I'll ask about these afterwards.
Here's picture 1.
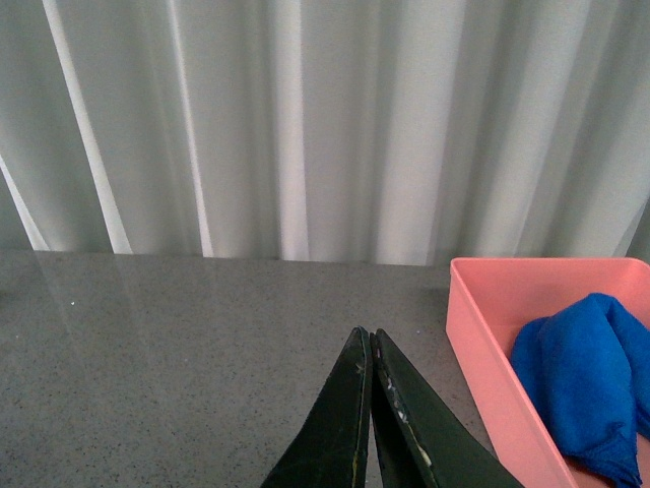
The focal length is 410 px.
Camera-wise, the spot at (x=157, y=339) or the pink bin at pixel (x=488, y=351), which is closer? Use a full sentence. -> Between the spot at (x=157, y=339) and the pink bin at pixel (x=488, y=351), the lens is nearest to the pink bin at pixel (x=488, y=351).
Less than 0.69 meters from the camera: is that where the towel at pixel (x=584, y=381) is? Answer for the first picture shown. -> Yes.
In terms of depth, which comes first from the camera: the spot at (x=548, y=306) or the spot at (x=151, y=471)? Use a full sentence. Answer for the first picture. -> Of the spot at (x=151, y=471) and the spot at (x=548, y=306), the one nearer the lens is the spot at (x=151, y=471).
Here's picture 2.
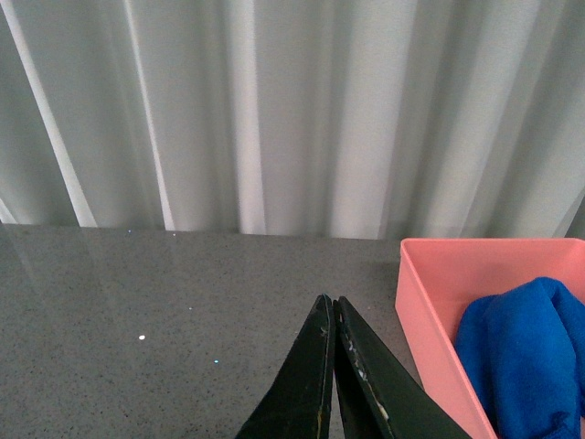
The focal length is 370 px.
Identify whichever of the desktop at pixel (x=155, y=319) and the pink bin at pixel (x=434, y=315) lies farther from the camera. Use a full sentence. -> When the desktop at pixel (x=155, y=319) and the pink bin at pixel (x=434, y=315) are compared by camera distance, the farther is the desktop.
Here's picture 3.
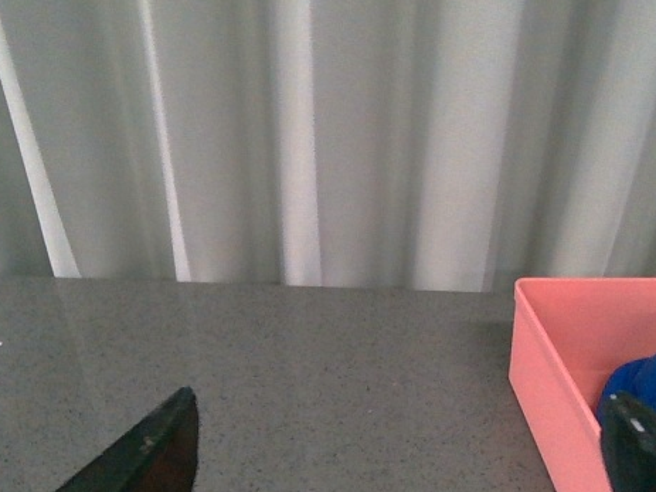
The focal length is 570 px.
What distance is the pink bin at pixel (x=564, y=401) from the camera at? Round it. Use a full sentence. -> The estimated depth of the pink bin at pixel (x=564, y=401) from the camera is 0.39 meters.
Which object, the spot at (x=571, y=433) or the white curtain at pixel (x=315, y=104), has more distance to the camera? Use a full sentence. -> Between the spot at (x=571, y=433) and the white curtain at pixel (x=315, y=104), the more distant from the lens is the white curtain at pixel (x=315, y=104).
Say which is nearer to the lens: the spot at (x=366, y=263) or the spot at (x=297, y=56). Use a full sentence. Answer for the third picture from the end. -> Of the two, the spot at (x=366, y=263) and the spot at (x=297, y=56), the one nearest the camera is the spot at (x=297, y=56).
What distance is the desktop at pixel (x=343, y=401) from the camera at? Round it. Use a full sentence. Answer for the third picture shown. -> The distance from the camera to the desktop at pixel (x=343, y=401) is 0.52 meters.
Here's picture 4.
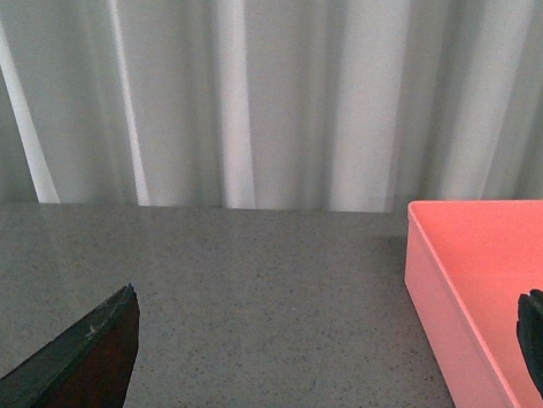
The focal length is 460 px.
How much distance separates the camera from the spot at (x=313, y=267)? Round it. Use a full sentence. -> The spot at (x=313, y=267) appears at a camera distance of 0.59 meters.
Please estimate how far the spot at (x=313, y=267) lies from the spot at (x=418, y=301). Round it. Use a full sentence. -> The spot at (x=418, y=301) lies at a distance from the spot at (x=313, y=267) of about 0.14 meters.
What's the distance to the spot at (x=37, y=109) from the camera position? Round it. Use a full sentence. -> The spot at (x=37, y=109) appears at a camera distance of 0.65 meters.
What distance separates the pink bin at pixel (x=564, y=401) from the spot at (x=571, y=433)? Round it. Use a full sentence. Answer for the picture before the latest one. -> The estimated distance from the spot at (x=571, y=433) to the pink bin at pixel (x=564, y=401) is 0.02 meters.
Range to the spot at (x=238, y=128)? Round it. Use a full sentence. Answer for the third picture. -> The camera sees the spot at (x=238, y=128) at a depth of 0.66 meters.
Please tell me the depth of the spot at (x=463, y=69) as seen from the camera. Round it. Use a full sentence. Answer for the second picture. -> In camera coordinates, the spot at (x=463, y=69) has a depth of 0.51 meters.
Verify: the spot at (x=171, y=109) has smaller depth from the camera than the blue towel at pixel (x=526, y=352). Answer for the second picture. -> No.
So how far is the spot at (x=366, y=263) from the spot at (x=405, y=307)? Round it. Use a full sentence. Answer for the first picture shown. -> The distance of the spot at (x=366, y=263) from the spot at (x=405, y=307) is about 0.13 meters.
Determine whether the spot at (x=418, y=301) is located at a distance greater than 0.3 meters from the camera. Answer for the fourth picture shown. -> Yes.
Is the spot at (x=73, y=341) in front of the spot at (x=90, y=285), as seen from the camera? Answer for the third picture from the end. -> Yes.
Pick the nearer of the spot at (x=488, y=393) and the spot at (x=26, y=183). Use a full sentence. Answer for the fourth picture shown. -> Depth-wise, of the spot at (x=488, y=393) and the spot at (x=26, y=183), the nearer is the spot at (x=488, y=393).
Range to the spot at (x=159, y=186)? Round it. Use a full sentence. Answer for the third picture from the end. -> The distance between the lens and the spot at (x=159, y=186) is 0.62 meters.
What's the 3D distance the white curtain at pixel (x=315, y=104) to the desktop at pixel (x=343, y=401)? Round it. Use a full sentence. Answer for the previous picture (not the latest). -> A string stretched from the white curtain at pixel (x=315, y=104) to the desktop at pixel (x=343, y=401) would measure 0.30 meters.
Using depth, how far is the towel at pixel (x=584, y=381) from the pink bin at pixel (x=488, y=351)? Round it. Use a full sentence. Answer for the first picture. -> The estimated distance from the pink bin at pixel (x=488, y=351) to the towel at pixel (x=584, y=381) is 0.09 meters.
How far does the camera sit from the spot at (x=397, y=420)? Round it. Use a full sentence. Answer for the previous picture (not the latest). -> The distance from the camera to the spot at (x=397, y=420) is 0.49 meters.
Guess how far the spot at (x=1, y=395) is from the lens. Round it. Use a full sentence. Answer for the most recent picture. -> The depth of the spot at (x=1, y=395) is 0.07 meters.
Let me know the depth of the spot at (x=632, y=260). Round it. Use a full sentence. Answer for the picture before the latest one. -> Judging by eye, the spot at (x=632, y=260) is 0.69 meters from the camera.
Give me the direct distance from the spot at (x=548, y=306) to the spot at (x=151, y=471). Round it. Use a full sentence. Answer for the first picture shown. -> The straight-line distance between the spot at (x=548, y=306) and the spot at (x=151, y=471) is 0.51 meters.
